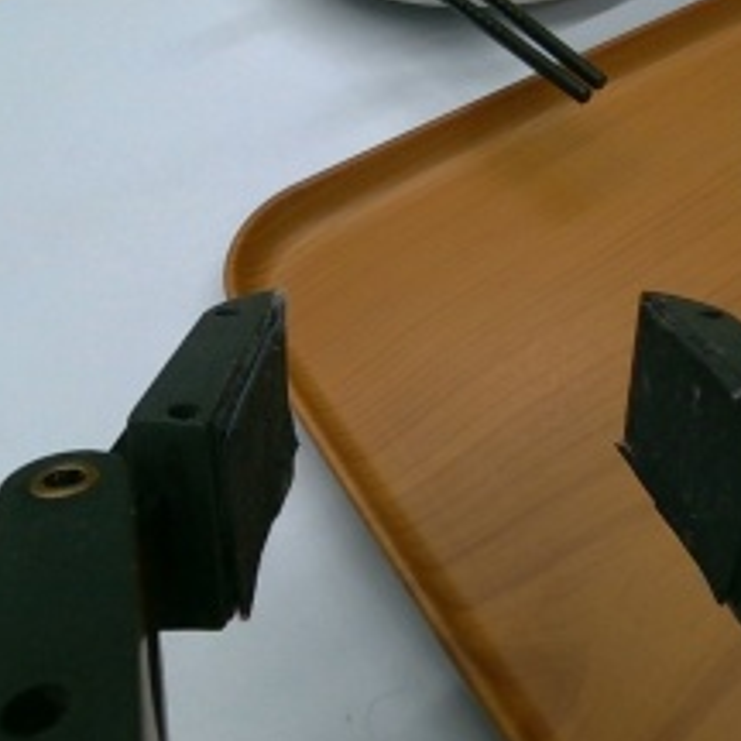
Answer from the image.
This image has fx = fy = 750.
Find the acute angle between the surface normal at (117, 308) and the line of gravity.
0 deg
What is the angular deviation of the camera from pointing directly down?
36 deg
